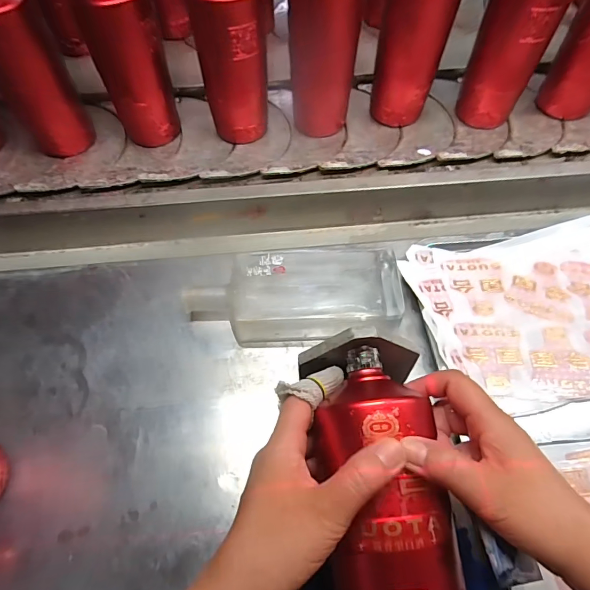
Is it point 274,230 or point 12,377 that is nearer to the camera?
point 12,377

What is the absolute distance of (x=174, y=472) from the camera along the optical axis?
371 mm

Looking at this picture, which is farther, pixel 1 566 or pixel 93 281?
pixel 93 281

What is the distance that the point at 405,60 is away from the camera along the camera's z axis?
1.653 ft

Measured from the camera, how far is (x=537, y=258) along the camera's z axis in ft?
1.566

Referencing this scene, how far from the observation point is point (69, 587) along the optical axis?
0.326 m

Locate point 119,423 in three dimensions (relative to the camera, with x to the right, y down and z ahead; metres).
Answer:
(-0.173, 0.127, 0.398)

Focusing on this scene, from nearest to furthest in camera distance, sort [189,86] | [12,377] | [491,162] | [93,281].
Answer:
1. [12,377]
2. [93,281]
3. [491,162]
4. [189,86]

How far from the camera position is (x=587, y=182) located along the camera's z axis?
516 millimetres

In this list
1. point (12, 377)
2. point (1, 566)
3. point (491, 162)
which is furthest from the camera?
point (491, 162)

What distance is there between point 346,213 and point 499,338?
24.1 cm

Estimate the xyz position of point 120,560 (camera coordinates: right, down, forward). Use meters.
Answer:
(-0.144, 0.219, 0.334)

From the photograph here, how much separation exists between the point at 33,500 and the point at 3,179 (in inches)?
16.18

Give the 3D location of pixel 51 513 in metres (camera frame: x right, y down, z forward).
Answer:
(-0.212, 0.191, 0.352)

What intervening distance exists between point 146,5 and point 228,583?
0.545 m

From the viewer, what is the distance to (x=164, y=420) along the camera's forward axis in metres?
0.398

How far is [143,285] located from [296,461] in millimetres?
323

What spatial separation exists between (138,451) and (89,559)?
89mm

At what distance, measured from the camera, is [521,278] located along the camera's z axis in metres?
0.466

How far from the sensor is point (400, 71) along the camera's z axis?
51.4 cm

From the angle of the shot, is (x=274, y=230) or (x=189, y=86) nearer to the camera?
(x=274, y=230)

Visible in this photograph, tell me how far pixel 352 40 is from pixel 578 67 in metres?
0.314

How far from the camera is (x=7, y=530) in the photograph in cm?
34.7
